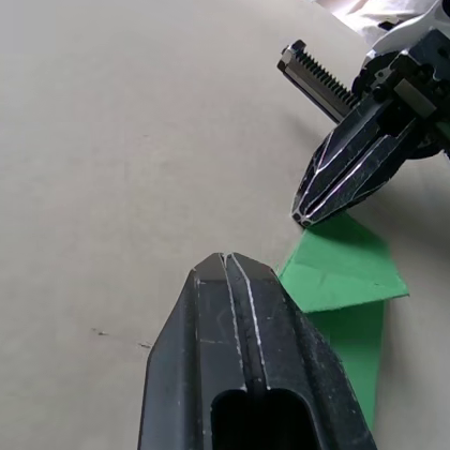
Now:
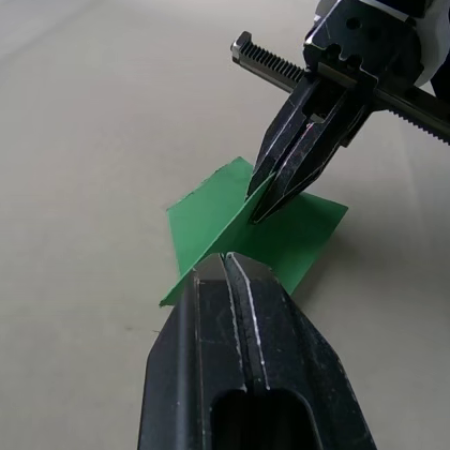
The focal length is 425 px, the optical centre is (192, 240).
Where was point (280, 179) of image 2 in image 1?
moved
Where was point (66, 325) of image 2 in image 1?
out of view
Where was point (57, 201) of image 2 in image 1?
[5, 115]
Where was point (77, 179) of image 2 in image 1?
[42, 94]
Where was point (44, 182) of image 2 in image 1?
out of view
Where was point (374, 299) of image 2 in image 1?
[416, 335]
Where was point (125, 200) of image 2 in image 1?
[109, 139]
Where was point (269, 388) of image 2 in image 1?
on the gripper
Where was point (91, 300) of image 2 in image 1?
[36, 272]
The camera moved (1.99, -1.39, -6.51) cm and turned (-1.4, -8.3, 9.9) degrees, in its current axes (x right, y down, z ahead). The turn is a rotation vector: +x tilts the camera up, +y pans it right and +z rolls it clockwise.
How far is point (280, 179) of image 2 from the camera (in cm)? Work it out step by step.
In image 1: it moved, so can't triangulate
Depth ≈ 18.9 cm
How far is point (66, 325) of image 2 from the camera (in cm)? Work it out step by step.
In image 1: out of view, so can't triangulate
Depth ≈ 16.0 cm
